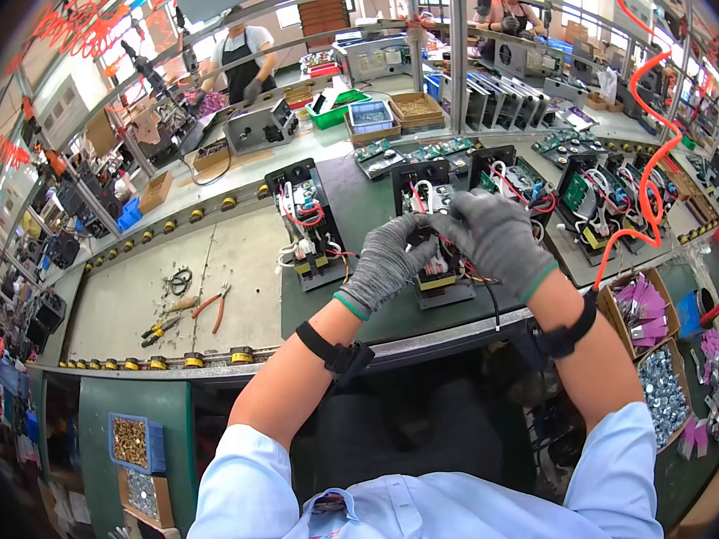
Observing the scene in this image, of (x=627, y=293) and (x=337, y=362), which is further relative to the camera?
(x=627, y=293)

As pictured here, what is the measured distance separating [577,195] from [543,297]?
432 millimetres

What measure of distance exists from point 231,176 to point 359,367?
0.857 meters

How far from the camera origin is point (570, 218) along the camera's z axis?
1.655 feet

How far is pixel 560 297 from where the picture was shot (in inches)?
9.21

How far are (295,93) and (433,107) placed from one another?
101.1cm

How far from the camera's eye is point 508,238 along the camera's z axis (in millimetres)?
266

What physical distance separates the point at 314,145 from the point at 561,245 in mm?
836

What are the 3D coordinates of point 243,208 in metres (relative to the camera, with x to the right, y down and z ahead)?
(-0.399, -0.208, 0.871)

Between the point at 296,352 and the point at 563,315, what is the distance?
30.6 cm

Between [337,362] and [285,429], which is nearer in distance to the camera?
[285,429]

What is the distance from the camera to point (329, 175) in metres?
0.760

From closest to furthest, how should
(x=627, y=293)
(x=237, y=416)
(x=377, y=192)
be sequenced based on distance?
(x=237, y=416) < (x=627, y=293) < (x=377, y=192)

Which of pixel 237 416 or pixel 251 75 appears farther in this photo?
pixel 251 75

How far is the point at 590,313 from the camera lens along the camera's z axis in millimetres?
220

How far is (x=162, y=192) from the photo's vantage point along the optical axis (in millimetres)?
983

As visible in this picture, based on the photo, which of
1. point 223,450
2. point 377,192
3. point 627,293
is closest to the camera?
point 223,450

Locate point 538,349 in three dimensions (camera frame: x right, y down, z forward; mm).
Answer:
(215, 98, 273)

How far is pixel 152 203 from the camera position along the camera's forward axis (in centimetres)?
99.2

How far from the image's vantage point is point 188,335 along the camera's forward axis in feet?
2.143

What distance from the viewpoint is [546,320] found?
24.5 centimetres

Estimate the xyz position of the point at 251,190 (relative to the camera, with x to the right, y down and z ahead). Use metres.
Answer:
(-0.378, -0.275, 0.883)

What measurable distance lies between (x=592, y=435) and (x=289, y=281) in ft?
1.964
